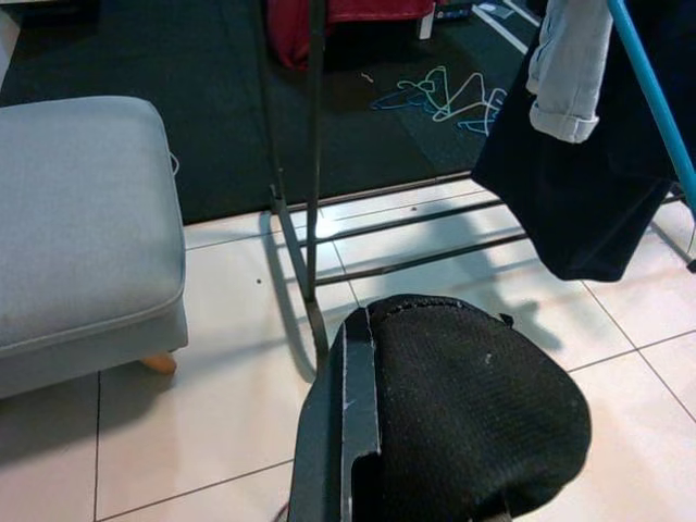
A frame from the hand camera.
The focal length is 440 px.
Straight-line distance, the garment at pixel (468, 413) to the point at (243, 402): 870 millimetres.
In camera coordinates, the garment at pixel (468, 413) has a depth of 78 millimetres.
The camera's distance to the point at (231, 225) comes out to 1175 millimetres.
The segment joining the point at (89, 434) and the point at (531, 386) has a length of 954 millimetres.
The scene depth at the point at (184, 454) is 812 millimetres.
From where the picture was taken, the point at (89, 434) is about 825 millimetres away.
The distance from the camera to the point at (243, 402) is 875 millimetres.
